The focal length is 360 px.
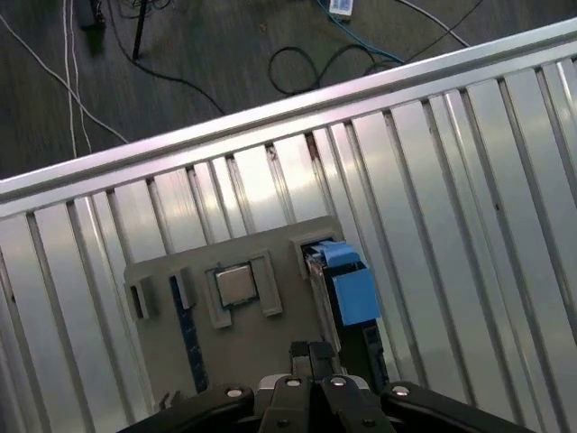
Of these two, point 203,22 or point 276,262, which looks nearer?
point 276,262

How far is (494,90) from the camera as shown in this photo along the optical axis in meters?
0.353

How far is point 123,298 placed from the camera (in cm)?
34.2

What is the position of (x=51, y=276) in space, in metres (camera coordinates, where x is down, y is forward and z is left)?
(0.054, 0.341, 0.226)

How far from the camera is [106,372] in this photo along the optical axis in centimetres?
34.0

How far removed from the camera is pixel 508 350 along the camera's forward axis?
0.345 metres

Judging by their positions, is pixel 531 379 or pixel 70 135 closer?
pixel 531 379

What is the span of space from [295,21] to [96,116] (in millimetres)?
745

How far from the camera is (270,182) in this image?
34.8 centimetres

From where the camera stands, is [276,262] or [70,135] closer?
[276,262]

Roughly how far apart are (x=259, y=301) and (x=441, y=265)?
18.0cm

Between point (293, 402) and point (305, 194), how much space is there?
0.856 ft

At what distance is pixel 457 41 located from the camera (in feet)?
4.017

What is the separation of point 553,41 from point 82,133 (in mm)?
1269

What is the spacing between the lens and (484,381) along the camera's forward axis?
0.345 metres

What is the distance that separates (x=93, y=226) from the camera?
13.53 inches

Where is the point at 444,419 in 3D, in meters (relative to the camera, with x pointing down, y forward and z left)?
(0.054, 0.096, -0.043)

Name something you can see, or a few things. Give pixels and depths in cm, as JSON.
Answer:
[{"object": "floor", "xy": [297, 63], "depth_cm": 120.5}, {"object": "holder", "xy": [253, 346], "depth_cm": 33.2}, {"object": "disk", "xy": [347, 287], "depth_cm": 18.6}, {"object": "small square silver chip", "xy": [236, 285], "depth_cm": 32.5}]
